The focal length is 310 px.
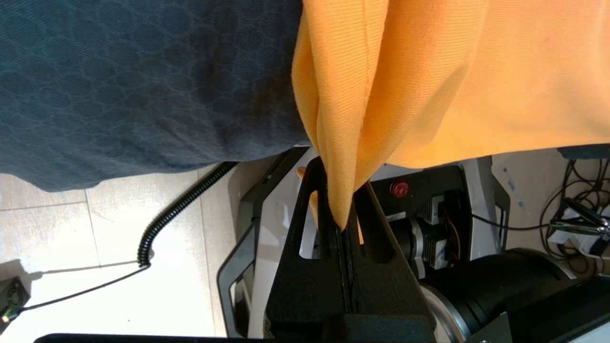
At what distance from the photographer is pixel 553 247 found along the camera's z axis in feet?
3.51

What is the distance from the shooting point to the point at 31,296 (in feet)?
1.91

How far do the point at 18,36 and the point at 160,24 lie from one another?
0.03 meters

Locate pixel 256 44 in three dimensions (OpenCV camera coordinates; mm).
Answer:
(-14, -37, 89)

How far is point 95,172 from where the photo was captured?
0.404ft

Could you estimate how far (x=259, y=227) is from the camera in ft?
1.49

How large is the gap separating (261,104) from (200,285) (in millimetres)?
689

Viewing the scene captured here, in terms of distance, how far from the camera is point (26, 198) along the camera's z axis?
0.55 m

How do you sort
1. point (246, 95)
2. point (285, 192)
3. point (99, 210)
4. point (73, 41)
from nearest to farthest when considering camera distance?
1. point (73, 41)
2. point (246, 95)
3. point (285, 192)
4. point (99, 210)

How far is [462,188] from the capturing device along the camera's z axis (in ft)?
1.81

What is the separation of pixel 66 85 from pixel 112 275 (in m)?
0.68

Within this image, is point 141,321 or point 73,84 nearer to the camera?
point 73,84

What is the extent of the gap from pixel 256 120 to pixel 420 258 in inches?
21.62

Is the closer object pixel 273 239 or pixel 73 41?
pixel 73 41

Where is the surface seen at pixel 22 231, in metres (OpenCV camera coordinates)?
(-0.505, 0.102, 0.556)

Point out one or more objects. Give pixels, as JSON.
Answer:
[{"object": "garment", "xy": [429, 72]}]

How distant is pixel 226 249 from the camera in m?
0.70

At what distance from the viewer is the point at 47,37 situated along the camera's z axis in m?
0.07
